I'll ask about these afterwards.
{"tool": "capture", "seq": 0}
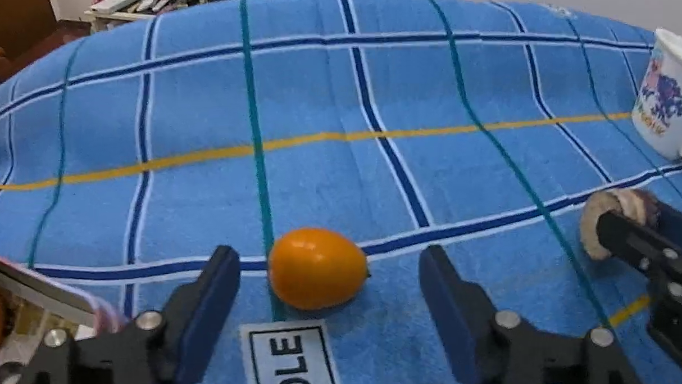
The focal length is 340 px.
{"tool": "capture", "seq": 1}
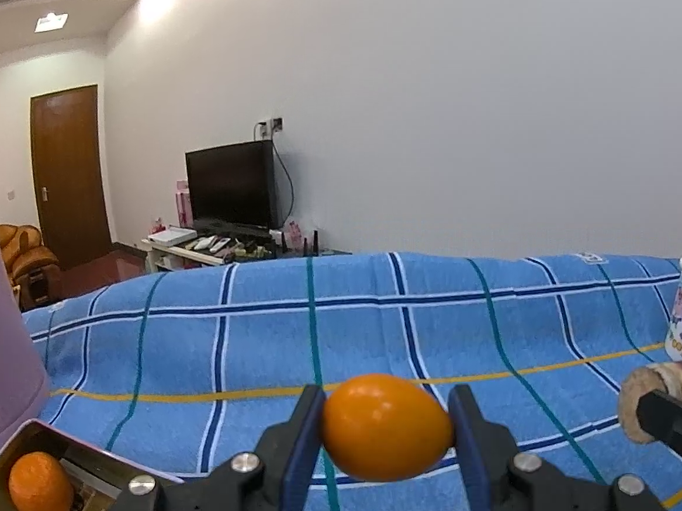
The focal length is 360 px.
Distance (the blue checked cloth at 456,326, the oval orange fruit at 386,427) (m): 0.216
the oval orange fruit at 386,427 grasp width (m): 0.039
